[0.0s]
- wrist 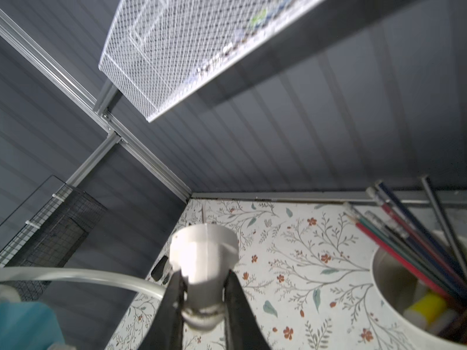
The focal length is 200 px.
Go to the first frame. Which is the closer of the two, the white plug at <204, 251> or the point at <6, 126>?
The white plug at <204, 251>.
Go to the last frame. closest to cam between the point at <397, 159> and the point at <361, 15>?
The point at <361, 15>.
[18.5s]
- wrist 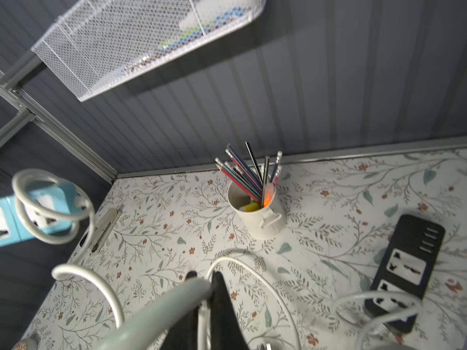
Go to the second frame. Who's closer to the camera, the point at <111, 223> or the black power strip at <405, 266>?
The black power strip at <405, 266>.
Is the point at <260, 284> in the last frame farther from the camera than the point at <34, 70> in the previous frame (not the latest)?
No.
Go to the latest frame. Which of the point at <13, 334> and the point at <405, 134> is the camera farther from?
The point at <13, 334>.
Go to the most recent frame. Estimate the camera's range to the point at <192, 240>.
~0.497 m.
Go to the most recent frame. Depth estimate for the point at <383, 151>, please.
~0.455 m.
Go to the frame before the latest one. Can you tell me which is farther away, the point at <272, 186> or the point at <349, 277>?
The point at <272, 186>.
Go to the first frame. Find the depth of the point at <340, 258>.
~0.363 m.
